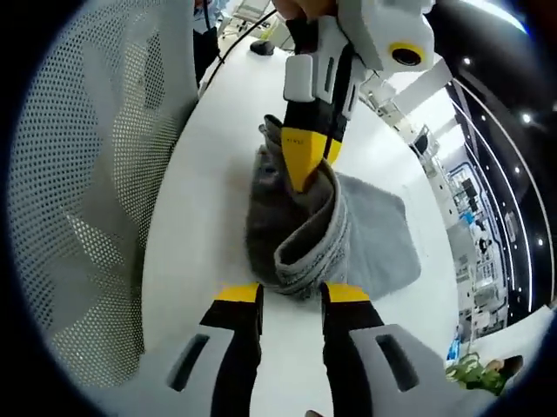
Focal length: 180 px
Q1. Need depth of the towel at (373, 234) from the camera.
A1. It's about 24.1 centimeters away.

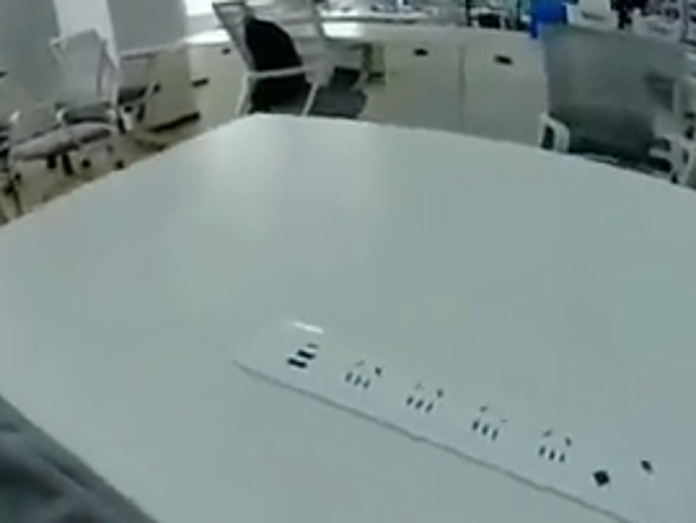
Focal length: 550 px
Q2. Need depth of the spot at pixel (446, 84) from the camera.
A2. It's about 245.7 centimeters away.

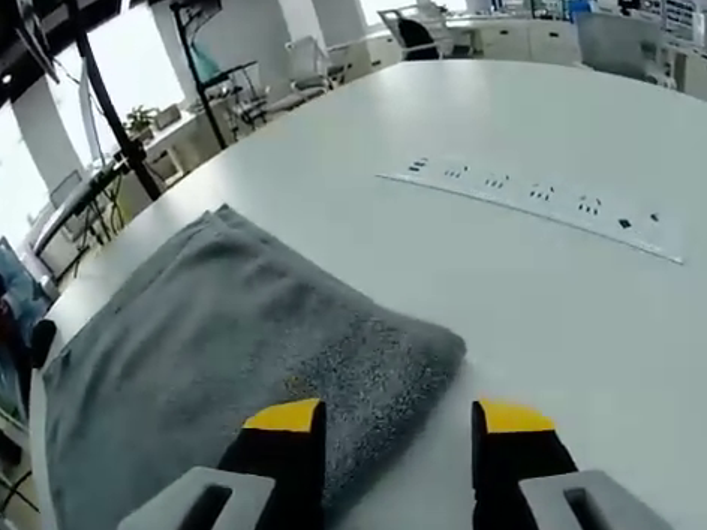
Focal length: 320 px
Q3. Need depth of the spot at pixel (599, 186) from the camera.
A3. It's about 20.5 centimeters away.

